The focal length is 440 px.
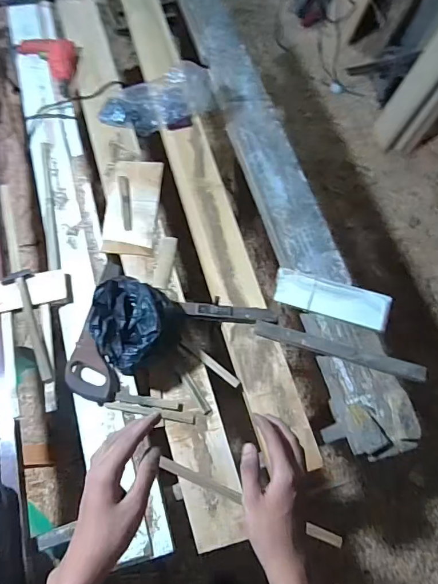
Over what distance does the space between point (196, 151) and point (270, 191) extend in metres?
0.252

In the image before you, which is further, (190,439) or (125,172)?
(125,172)

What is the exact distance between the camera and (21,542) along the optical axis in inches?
32.00

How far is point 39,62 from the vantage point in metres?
1.426

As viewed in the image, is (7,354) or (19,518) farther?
(7,354)

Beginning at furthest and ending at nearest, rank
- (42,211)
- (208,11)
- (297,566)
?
(208,11) > (42,211) > (297,566)

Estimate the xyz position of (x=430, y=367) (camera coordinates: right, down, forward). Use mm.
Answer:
(753, 276, 1561)

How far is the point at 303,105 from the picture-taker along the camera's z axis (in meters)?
2.121

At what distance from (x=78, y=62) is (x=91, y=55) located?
5.5cm

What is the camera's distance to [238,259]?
1.131 meters

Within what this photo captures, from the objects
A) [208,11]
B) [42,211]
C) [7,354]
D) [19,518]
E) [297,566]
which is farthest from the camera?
[208,11]

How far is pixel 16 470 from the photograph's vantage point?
885 mm

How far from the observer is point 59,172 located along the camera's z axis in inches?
48.33

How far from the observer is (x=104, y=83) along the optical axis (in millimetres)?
1406

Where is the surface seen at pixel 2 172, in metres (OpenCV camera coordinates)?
(-0.927, -0.500, 1.900)

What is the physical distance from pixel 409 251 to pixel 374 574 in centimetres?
115.6

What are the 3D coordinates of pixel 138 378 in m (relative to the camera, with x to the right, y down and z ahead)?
(-0.179, 0.194, 0.958)

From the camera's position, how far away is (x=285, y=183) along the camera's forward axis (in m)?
1.225

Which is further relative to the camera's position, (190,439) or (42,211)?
(42,211)

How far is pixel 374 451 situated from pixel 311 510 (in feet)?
0.698

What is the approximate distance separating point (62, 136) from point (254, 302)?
73.4 centimetres

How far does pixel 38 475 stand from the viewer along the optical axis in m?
1.263

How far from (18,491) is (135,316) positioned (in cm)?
43.3
